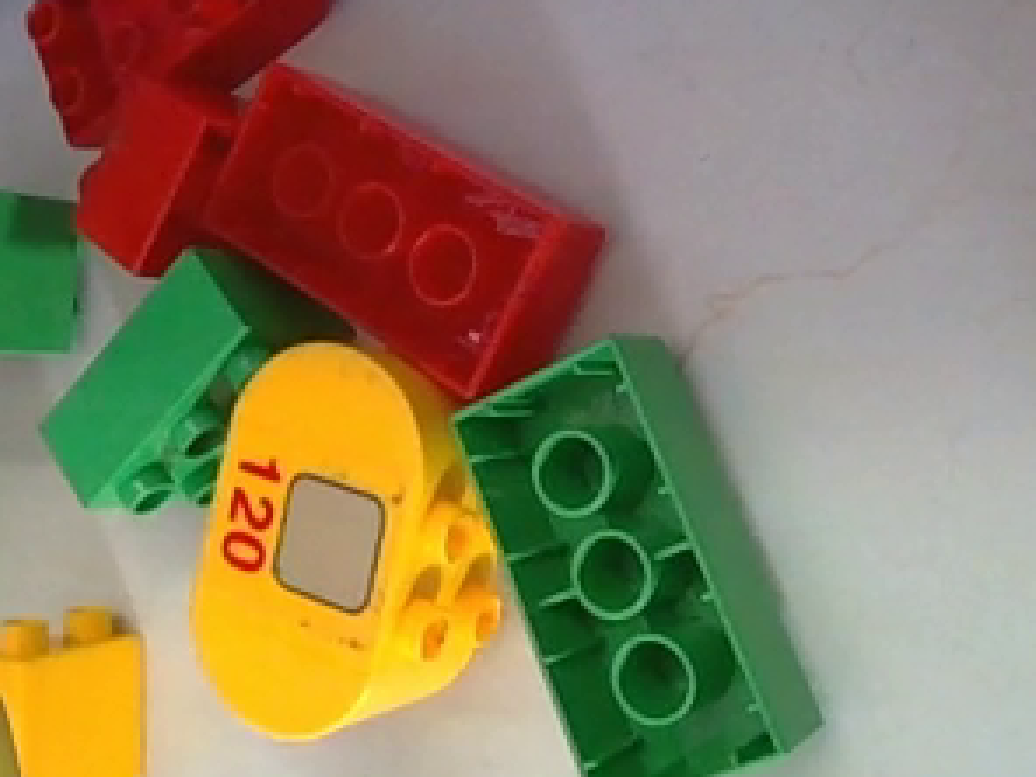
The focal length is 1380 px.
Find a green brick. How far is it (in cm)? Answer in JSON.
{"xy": [638, 565], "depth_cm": 21.0}
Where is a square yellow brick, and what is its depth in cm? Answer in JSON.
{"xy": [78, 691], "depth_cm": 25.8}
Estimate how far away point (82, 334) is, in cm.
28.6
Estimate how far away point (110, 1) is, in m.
0.260
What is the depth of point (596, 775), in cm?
19.9
